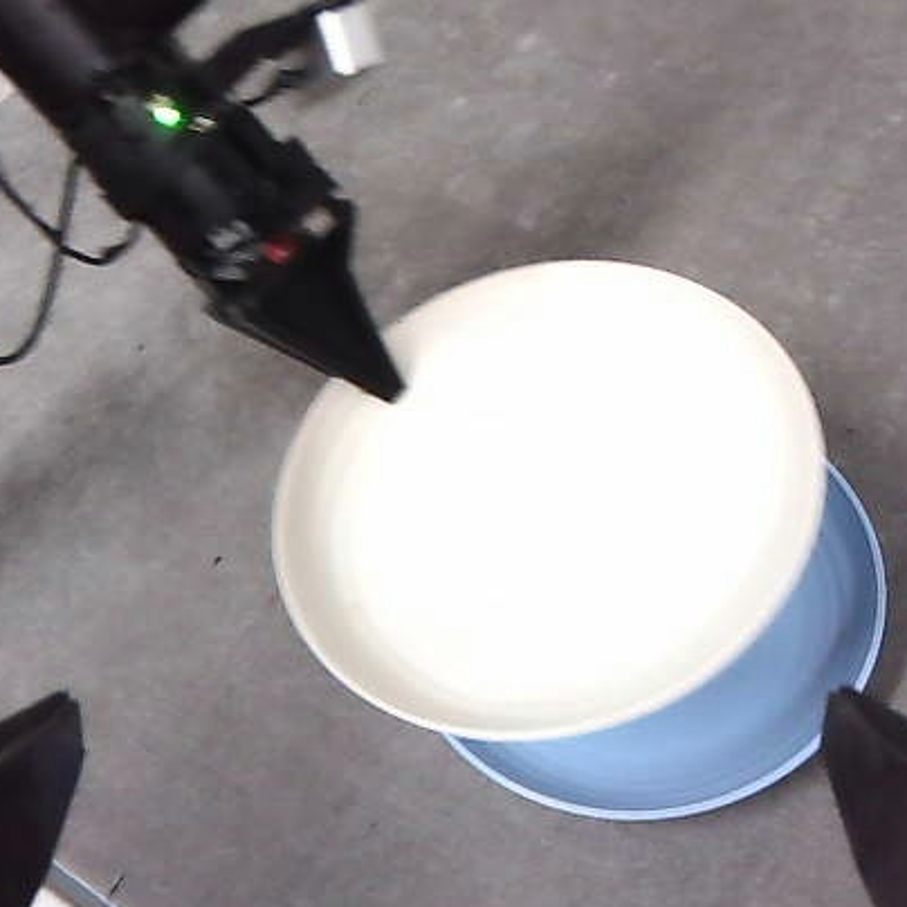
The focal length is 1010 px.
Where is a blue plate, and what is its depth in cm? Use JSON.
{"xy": [771, 719], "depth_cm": 39.5}
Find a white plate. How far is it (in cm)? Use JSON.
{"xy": [557, 495], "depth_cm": 37.9}
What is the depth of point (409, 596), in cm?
37.2
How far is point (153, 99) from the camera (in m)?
0.33
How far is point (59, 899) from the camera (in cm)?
43.6
